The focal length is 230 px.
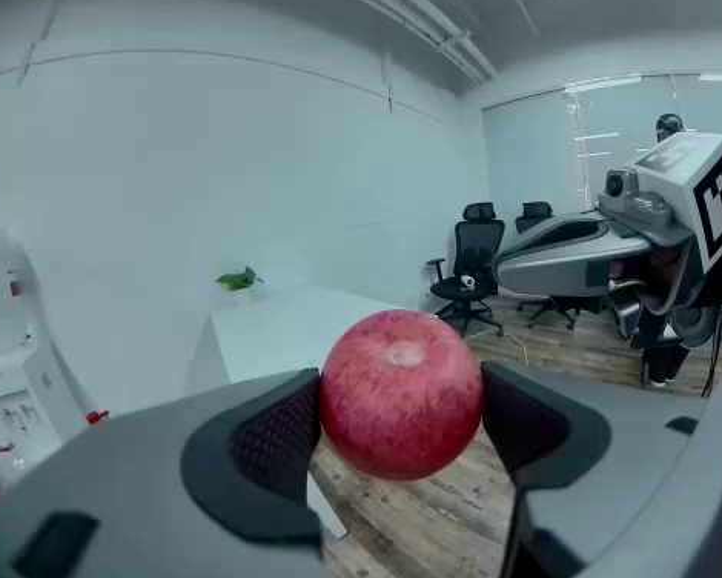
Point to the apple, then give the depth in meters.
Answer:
(401, 394), 0.069 meters

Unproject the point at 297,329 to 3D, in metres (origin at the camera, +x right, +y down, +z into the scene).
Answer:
(-0.222, 0.144, 0.815)

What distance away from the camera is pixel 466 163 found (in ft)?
8.49

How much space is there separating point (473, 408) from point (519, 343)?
210.0 cm

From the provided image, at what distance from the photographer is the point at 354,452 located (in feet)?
0.25

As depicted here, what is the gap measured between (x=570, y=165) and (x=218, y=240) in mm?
3256

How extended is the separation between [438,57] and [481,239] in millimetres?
2546

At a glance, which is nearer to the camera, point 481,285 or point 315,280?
point 315,280

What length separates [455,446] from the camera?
0.07 meters

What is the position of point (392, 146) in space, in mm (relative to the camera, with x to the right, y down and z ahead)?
(248, -1222, 1753)

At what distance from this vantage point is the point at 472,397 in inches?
2.86

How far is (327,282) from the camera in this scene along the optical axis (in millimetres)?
1551

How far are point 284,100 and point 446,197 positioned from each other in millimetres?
1887

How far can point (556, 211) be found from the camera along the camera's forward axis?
196.7cm

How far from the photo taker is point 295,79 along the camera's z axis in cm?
115.0

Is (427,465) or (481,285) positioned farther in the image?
(481,285)

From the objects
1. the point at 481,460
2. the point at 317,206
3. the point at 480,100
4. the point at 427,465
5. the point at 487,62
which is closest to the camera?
the point at 427,465

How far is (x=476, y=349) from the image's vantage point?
69.26 inches
